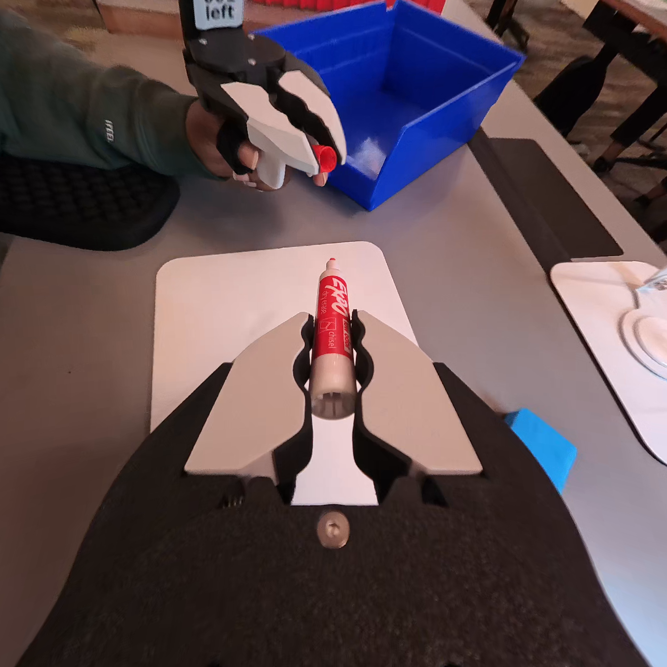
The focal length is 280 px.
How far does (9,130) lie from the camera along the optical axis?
269 mm

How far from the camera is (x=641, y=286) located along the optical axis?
1.064 feet

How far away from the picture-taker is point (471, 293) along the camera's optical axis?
306mm

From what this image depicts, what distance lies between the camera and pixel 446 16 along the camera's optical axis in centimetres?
64.9

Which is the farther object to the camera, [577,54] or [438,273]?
[577,54]

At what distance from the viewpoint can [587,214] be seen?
1.303 ft

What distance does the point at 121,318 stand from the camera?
9.63 inches

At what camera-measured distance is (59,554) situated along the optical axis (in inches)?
6.75

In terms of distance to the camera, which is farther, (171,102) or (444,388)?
(171,102)

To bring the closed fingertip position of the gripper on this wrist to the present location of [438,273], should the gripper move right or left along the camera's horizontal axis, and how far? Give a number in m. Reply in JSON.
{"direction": "right", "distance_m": 0.117}

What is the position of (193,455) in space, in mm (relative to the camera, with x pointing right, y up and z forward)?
(-33, -29, 66)

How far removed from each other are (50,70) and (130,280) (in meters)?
0.200

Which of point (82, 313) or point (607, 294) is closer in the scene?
point (82, 313)

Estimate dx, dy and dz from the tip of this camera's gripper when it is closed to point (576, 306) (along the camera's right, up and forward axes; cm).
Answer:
(27.0, 2.1, 16.6)

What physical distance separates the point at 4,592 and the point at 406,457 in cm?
25.8

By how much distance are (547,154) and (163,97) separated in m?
0.550

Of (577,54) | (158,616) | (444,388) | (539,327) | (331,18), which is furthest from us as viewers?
(577,54)

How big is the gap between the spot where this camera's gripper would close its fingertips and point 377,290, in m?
0.159

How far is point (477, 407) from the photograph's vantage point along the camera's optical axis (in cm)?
7.8

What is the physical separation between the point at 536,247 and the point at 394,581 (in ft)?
1.384

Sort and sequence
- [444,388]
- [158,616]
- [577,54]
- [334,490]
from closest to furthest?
[158,616] → [444,388] → [334,490] → [577,54]

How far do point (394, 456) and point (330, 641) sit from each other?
0.034 m

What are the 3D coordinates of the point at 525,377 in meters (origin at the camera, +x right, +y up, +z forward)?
(0.183, -0.042, 0.267)

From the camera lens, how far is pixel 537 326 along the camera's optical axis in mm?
297

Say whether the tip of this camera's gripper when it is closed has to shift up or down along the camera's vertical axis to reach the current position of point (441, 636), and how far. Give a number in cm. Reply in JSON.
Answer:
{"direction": "down", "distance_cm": 5.0}

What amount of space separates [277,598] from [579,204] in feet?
1.846

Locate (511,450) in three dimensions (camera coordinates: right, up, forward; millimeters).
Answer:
(43, -28, 67)
